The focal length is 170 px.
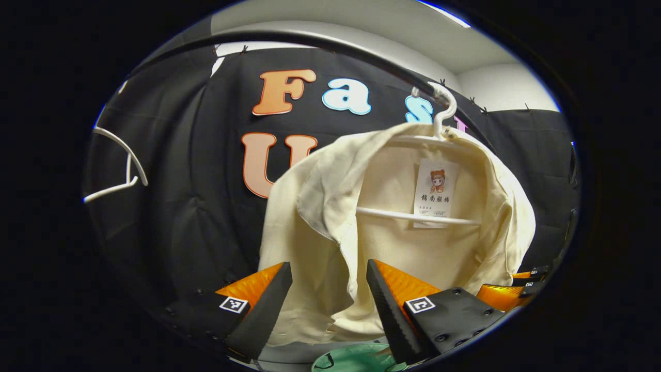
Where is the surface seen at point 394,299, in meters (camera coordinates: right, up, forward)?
(0.039, -0.076, 0.073)

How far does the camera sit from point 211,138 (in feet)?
1.98

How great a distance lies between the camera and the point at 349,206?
5.63 inches

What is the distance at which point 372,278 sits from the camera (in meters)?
0.12

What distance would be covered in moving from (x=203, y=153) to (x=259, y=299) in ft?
2.58

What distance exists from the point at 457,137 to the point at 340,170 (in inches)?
5.29

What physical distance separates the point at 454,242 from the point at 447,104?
20.0 cm

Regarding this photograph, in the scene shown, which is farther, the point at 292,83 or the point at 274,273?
the point at 292,83

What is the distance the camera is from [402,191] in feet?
0.56

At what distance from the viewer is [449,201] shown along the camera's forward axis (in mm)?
157

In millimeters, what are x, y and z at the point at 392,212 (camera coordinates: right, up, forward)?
(67, -29, 168)

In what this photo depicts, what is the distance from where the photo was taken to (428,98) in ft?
2.39

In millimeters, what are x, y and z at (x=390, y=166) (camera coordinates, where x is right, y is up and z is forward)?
(63, 27, 166)

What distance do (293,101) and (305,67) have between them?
0.993 ft

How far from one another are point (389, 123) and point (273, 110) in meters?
0.56

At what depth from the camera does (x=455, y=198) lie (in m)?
0.16

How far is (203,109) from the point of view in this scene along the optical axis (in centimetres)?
55.1

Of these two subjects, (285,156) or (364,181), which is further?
(285,156)

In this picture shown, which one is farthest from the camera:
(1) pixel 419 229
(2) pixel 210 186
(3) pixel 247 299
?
(2) pixel 210 186

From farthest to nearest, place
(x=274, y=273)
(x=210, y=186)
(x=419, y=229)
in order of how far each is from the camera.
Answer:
(x=210, y=186), (x=419, y=229), (x=274, y=273)

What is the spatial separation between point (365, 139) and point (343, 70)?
882mm

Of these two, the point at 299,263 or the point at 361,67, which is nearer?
the point at 299,263

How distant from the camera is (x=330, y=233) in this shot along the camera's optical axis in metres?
0.13
